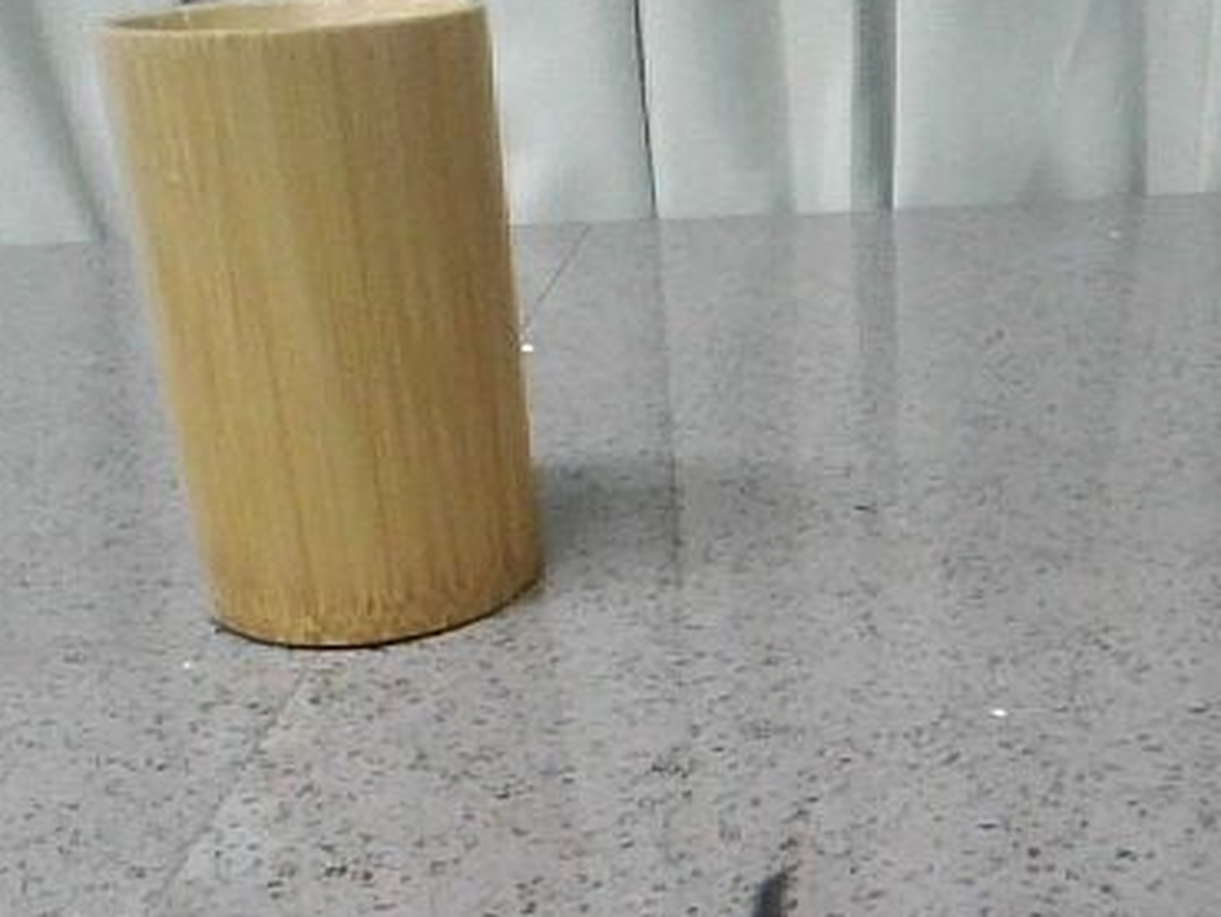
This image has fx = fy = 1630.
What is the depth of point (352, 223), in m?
0.33
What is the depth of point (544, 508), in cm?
43.9
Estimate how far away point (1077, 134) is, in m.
0.73
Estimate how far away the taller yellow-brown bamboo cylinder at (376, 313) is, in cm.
34.4
